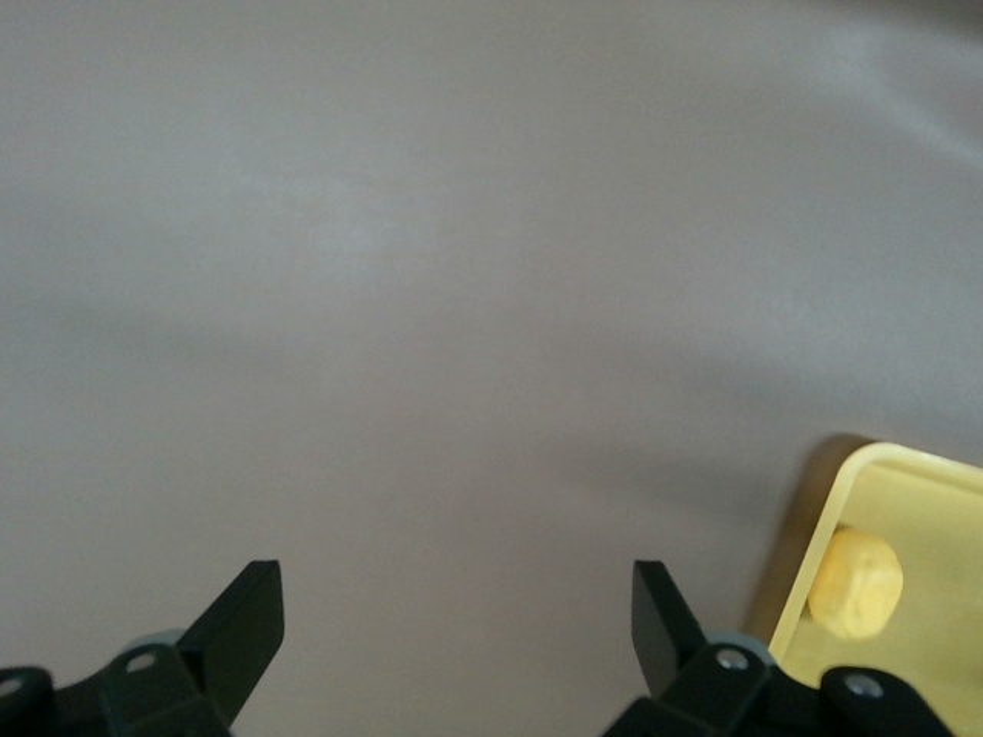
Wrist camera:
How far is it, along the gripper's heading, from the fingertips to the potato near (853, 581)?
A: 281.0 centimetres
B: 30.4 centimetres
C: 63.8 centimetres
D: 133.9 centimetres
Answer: B
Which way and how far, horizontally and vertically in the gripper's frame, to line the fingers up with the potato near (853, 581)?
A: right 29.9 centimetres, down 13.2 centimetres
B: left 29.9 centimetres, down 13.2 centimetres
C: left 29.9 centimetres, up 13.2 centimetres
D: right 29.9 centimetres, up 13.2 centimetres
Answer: A
